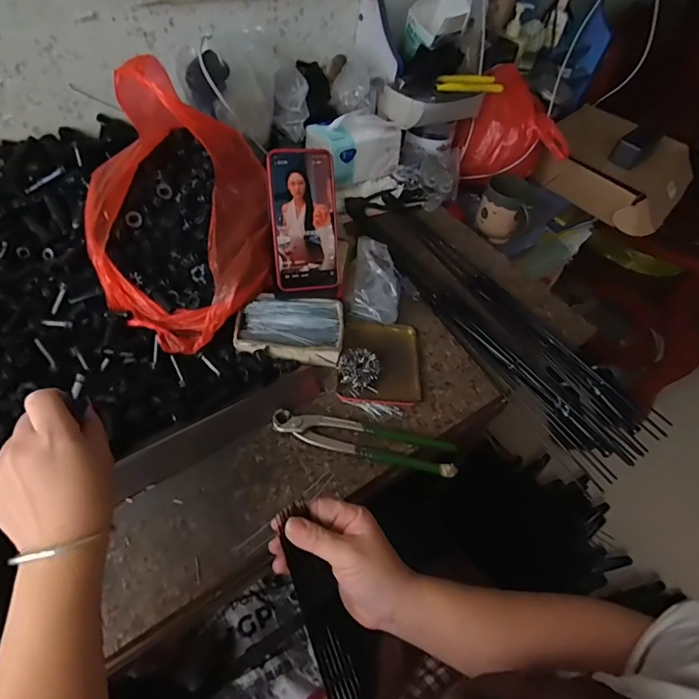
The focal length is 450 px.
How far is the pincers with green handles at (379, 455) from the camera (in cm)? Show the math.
Edges: (271, 424), (454, 464)
Actual span across the view: about 20.3 cm
Apparent span = sqrt((454 - 271)^2 + (464 - 424)^2) = 187 px
Depth = focal length * actual span / apparent span = 450 * 20.3 / 187 = 48.9 cm
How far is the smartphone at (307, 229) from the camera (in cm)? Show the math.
Edges: (298, 148), (308, 291)
Actual span across the view: about 17.3 cm
Apparent span = sqrt((308 - 298)^2 + (291 - 148)^2) = 143 px
Depth = focal length * actual span / apparent span = 450 * 17.3 / 143 = 54.4 cm
